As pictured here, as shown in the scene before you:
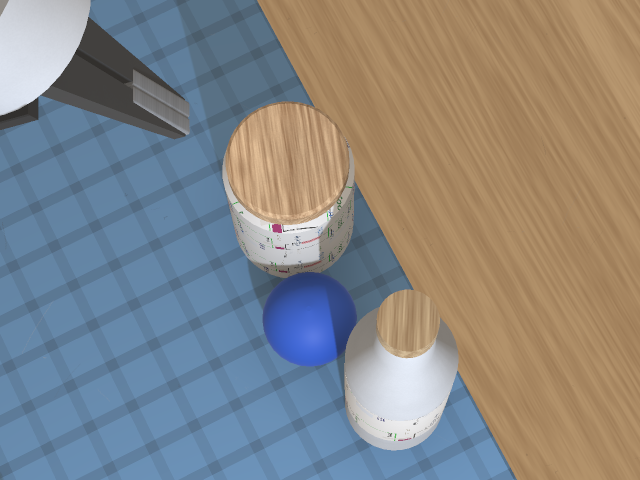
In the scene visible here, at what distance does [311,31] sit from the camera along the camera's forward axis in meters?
2.017

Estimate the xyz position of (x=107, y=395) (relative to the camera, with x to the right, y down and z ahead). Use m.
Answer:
(-0.130, 0.095, 1.015)

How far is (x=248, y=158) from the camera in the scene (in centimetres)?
91.4

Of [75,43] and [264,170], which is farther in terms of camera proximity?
[264,170]

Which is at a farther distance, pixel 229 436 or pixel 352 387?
pixel 229 436

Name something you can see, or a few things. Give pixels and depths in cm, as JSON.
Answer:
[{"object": "ball", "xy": [309, 319], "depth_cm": 96.8}]

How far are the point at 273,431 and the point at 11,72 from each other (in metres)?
0.454

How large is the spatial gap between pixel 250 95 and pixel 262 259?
123mm

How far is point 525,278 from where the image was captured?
193.4 cm

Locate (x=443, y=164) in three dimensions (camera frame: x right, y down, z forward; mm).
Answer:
(146, -89, 1971)

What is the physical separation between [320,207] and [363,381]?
0.342 feet

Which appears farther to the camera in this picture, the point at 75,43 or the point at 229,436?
the point at 229,436

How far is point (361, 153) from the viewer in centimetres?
197.6

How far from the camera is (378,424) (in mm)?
919

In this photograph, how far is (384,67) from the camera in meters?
2.004

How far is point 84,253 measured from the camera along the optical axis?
1038mm

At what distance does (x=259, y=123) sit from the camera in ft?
3.017

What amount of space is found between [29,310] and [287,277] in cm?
16.5
